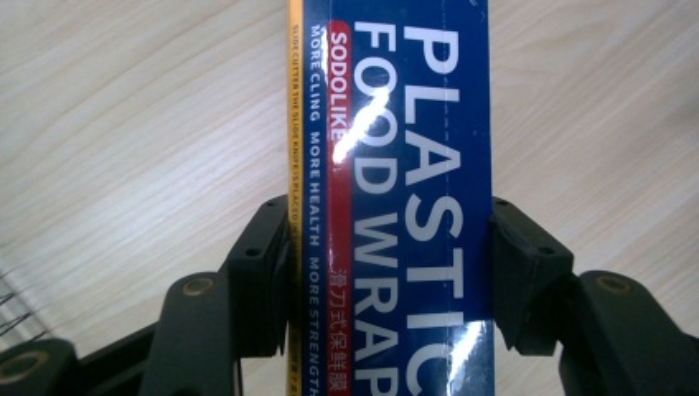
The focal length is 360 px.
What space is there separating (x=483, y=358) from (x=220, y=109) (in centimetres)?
17.9

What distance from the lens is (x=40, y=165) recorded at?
189 millimetres

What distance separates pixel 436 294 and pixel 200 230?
0.158 meters

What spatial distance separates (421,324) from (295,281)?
0.031 m

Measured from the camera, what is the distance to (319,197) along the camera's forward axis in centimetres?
8.5

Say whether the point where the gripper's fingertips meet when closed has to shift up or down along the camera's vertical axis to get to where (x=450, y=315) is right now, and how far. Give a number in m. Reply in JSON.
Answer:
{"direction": "down", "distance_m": 0.021}

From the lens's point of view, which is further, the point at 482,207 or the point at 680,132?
the point at 680,132

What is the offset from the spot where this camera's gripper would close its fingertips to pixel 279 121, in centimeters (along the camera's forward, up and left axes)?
(9.2, 5.2, 5.0)

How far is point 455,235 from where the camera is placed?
0.088 m

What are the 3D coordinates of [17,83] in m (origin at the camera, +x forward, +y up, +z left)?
(0.186, 0.060, 0.173)

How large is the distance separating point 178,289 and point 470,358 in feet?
0.221

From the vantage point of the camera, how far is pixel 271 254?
0.248ft

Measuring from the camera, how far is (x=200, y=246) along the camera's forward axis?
0.203 metres

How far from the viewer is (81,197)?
0.633 ft

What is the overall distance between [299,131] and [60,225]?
0.181m

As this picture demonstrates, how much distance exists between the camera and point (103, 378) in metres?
0.061

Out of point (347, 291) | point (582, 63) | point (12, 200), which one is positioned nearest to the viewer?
point (347, 291)

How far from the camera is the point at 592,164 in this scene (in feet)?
0.764

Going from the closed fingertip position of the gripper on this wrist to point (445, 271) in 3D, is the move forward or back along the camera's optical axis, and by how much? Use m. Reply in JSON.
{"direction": "back", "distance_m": 0.027}

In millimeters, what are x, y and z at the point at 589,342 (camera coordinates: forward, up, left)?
(60, -25, -41)

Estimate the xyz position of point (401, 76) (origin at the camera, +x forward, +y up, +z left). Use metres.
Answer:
(0.089, 0.030, -0.013)

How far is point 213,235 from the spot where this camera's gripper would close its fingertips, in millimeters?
126

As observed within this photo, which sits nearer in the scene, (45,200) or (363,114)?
(363,114)

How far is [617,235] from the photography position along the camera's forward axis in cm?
23.8

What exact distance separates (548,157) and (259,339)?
0.719 feet

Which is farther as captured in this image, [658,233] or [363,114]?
[658,233]

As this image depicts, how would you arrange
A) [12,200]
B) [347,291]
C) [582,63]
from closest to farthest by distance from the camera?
1. [347,291]
2. [12,200]
3. [582,63]
